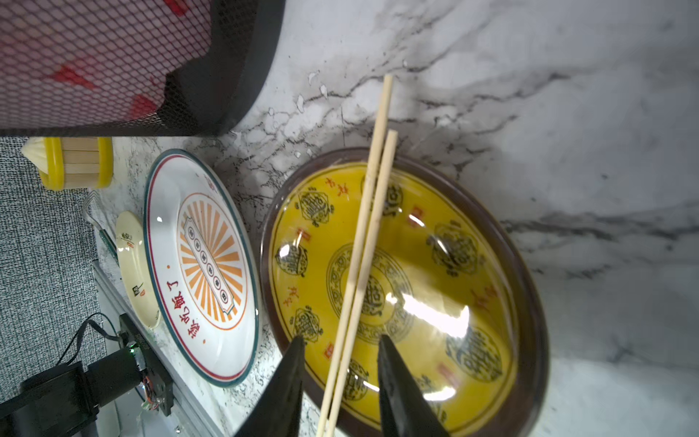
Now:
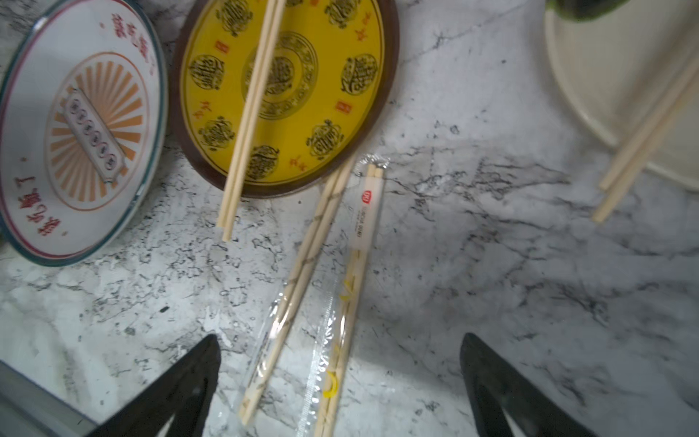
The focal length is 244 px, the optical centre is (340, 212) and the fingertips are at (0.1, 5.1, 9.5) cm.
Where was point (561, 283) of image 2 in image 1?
out of view
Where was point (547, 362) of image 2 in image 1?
out of view
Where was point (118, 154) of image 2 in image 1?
[228, 293]
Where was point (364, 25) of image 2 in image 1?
[486, 295]
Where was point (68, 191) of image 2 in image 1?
[200, 302]
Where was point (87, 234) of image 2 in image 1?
[221, 351]
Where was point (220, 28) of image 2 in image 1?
[301, 217]
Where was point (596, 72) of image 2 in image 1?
out of view
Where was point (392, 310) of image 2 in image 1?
out of view
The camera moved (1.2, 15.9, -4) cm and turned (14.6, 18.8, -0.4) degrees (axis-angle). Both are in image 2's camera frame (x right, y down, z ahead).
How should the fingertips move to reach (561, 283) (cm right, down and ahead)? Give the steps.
Match in image 1: out of view, so can't triangulate
Estimated depth ~ 11.3 cm
Right of the camera ~ 10.3 cm
Down from the camera ~ 3.1 cm
Offset = (right, down, depth) - fingertips = (10.3, 3.1, 11.3) - (0.1, 5.1, 9.5) = (10.2, -2.0, 1.8) cm
Between the fingers? no
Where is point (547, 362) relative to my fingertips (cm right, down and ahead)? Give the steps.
Match in image 1: out of view, so can't triangulate
Estimated depth ~ 11.2 cm
Right of the camera ~ 9.5 cm
Down from the camera ~ 6.4 cm
Offset = (right, down, depth) - fingertips = (9.5, 6.4, 11.2) - (0.1, 5.1, 9.5) = (9.4, 1.3, 1.7) cm
Between the fingers? no
